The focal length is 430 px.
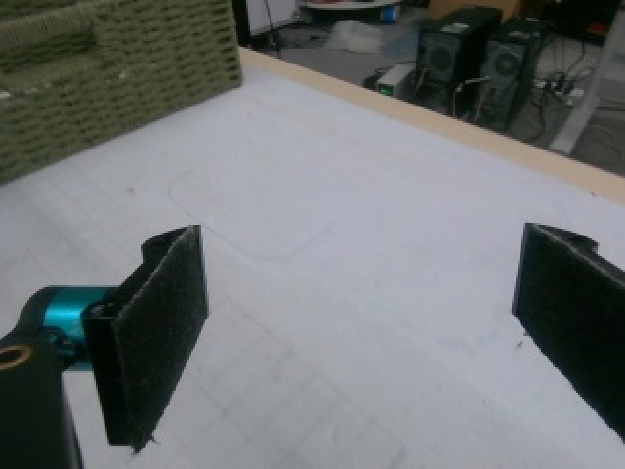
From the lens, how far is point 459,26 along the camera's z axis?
1.547m

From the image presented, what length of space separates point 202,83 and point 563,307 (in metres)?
0.466

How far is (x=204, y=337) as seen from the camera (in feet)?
0.826

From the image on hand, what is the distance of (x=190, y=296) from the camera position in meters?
0.095

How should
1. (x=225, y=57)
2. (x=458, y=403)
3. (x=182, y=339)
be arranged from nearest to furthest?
(x=182, y=339), (x=458, y=403), (x=225, y=57)

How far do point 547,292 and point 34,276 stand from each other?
318 millimetres

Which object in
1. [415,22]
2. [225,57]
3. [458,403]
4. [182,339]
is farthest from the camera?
[415,22]

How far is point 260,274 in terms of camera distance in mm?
287

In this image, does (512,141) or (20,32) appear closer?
(20,32)

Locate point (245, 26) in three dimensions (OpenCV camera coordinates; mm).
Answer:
(-230, -713, 1450)

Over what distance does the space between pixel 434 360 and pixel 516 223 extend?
5.50 inches

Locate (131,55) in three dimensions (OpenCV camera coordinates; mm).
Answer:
(-175, -173, 410)

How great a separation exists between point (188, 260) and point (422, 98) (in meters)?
1.749

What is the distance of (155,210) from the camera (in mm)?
344

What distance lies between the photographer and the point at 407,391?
0.728 ft

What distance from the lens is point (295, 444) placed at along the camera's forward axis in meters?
0.204

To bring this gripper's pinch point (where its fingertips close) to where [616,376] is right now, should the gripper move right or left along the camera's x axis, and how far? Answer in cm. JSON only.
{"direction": "right", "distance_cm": 4.2}

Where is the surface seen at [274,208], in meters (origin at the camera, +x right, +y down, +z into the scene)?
(-0.030, -0.021, 0.339)

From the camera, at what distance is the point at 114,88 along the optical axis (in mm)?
411

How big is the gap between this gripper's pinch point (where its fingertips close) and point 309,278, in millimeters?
173

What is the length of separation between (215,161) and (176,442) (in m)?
0.252

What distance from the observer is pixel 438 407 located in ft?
0.706

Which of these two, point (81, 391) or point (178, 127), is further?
point (178, 127)

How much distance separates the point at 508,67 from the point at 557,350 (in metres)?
1.697

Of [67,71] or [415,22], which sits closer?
[67,71]

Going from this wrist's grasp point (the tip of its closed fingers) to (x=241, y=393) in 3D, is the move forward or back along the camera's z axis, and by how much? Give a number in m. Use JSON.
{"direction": "forward", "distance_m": 0.113}

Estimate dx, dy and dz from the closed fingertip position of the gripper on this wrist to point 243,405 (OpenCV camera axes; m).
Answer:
(-0.046, 0.082, 0.108)
